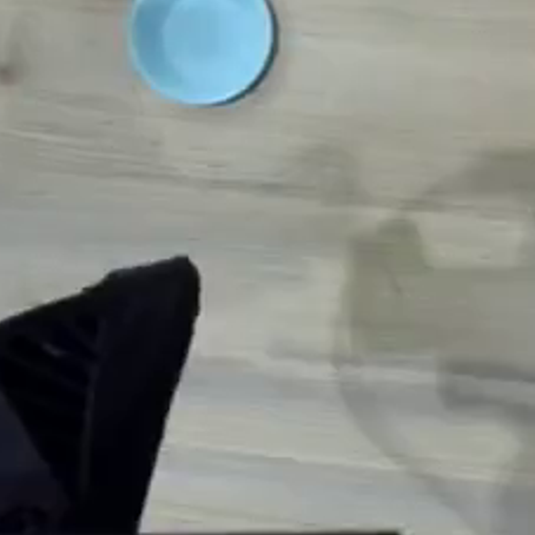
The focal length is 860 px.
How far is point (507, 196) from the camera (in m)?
0.48
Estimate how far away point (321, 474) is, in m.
0.49
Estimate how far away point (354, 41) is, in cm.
48.1
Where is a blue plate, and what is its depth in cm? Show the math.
Position in the image: (201, 31)
Endpoints: (128, 32), (274, 32)
Span in pixels = 274 - 128 = 146 px
Real span ≈ 8.0 cm
Distance = focal length * real span / span in pixels = 860 * 8.0 / 146 = 47.1 cm
